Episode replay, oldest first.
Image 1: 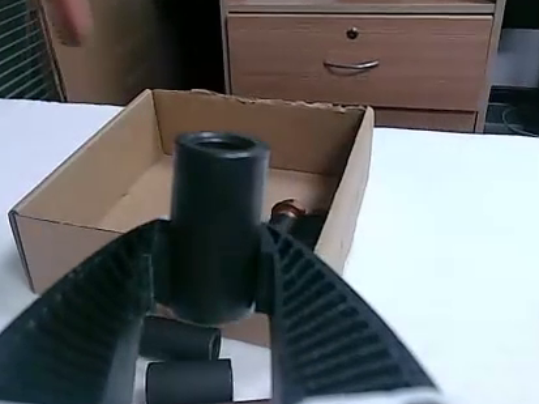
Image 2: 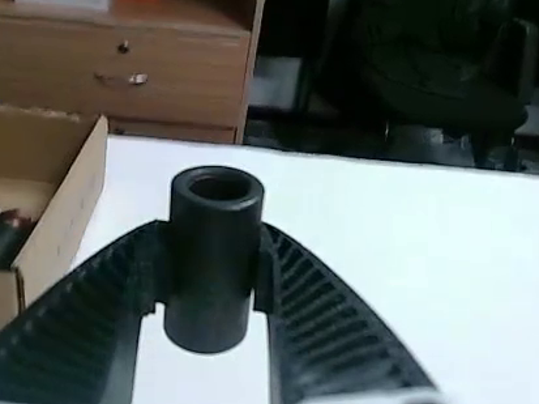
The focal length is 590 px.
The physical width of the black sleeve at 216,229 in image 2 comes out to 0.7 inches.
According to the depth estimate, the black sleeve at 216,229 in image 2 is 4.8 inches from the camera.
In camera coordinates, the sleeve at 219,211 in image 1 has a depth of 4.5 inches.
